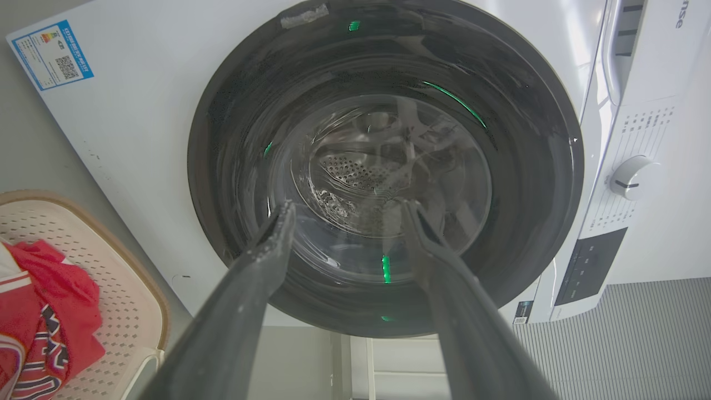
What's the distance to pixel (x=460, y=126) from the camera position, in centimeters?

32.5 cm.

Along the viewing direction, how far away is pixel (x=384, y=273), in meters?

0.460 m.

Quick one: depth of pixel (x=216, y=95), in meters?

0.314 m.

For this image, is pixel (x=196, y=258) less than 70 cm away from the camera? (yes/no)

Yes.

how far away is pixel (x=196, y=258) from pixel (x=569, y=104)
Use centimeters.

62.6 cm.

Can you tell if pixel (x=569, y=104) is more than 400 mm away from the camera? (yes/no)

No.

